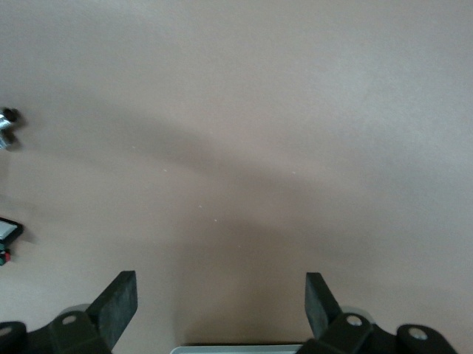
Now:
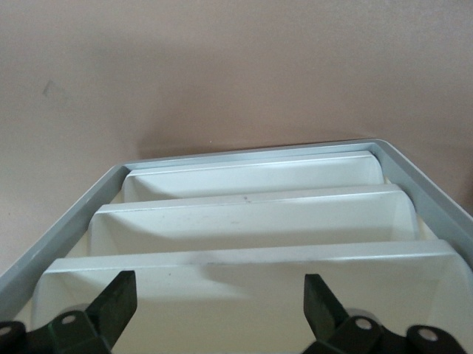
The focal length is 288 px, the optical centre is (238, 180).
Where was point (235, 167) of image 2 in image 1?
out of view
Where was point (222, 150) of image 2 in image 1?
[251, 342]
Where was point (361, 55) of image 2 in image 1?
[351, 303]
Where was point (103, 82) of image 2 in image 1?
[174, 298]
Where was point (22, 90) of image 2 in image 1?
hidden
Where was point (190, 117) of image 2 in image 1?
[233, 322]
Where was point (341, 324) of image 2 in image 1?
on the gripper
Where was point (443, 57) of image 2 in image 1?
[398, 308]
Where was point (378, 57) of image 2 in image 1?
[362, 304]
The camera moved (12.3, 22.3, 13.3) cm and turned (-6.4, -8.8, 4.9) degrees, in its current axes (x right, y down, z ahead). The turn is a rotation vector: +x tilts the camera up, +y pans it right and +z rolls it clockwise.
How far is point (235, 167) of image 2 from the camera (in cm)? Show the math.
Match in image 1: out of view, so can't triangulate
Depth ≈ 28.9 cm
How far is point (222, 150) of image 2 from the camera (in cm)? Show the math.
Match in image 1: (251, 342)
Lens distortion: small
With the camera's turn undone = (251, 342) rotated by (6.4, 8.8, -4.9) degrees = (306, 302)
Parallax in y = 302 − 150 = 152 px
Pixels from centre = 302 − 180 = 122 px
Depth = (focal length × move down − pixels from centre × move ahead) ÷ parallax = (288 × 22.3 − 122 × 13.3) ÷ 152 = (6422.4 − 1622.6) ÷ 152 = 4799.8 ÷ 152 = 31.6 cm
